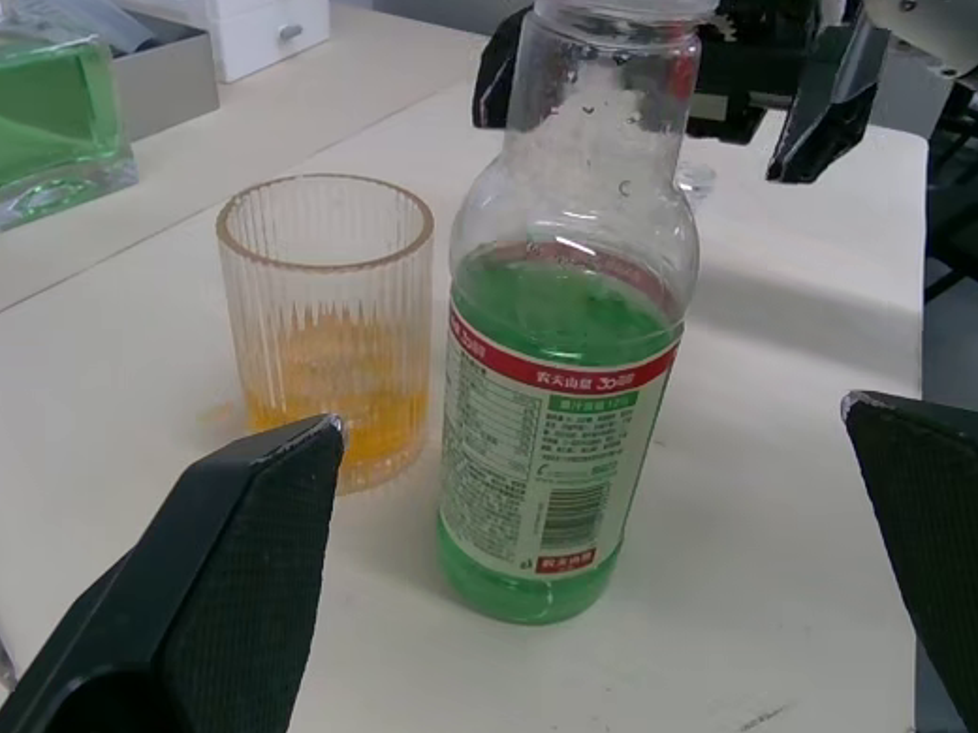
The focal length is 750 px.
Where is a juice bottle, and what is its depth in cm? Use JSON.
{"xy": [574, 237], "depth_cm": 17.8}
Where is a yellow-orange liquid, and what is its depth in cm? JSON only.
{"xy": [362, 371], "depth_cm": 25.3}
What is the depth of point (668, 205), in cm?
18.2
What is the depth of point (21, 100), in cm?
37.8
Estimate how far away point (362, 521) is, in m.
0.272
